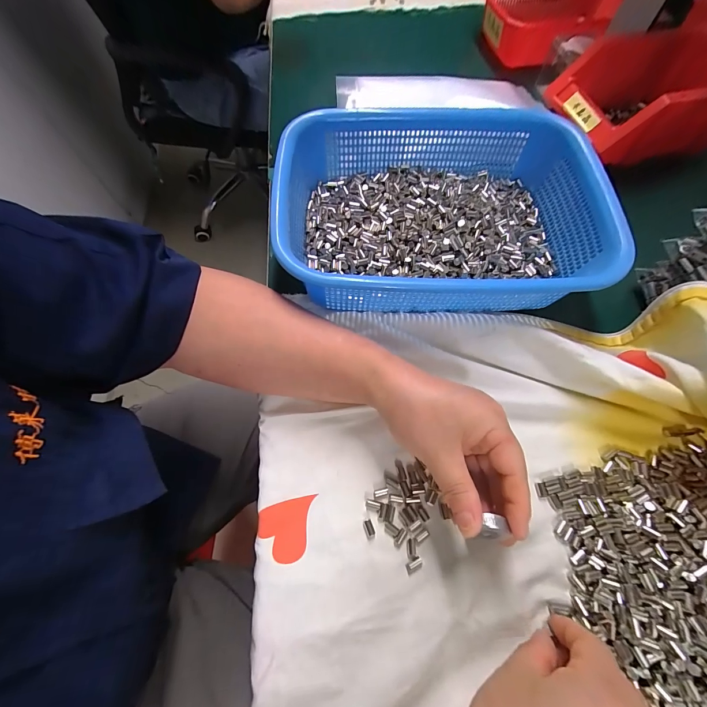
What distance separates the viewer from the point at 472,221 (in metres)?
0.319

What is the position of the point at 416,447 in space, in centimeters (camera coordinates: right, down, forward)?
(4.1, 6.2, 21.0)

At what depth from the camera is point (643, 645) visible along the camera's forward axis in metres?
0.204

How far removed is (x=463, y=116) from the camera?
31.7cm

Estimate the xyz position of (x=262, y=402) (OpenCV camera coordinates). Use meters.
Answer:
(-0.078, 0.042, 0.275)

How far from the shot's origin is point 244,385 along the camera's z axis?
25.8cm

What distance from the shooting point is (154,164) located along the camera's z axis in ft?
3.324

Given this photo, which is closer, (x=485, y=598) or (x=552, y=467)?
(x=485, y=598)

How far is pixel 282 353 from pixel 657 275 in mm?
348

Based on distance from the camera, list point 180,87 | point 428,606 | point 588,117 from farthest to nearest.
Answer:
point 180,87 > point 588,117 > point 428,606

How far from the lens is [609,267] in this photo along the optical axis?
24.7cm

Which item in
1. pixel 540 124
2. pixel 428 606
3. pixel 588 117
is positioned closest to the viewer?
pixel 428 606

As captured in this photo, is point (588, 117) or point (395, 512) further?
point (588, 117)

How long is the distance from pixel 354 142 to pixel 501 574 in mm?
399

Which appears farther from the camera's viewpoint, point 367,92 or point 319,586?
point 367,92

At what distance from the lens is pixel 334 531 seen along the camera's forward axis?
23.8cm

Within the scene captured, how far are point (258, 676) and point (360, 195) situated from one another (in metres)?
0.401

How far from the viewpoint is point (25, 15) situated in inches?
28.17

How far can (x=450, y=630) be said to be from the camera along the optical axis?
0.210 m

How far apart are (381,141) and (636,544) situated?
0.406 meters

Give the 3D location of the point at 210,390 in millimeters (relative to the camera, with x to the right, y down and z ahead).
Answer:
(-185, 48, 417)

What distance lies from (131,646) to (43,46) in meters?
1.230

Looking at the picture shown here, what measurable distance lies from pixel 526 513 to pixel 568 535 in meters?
0.079
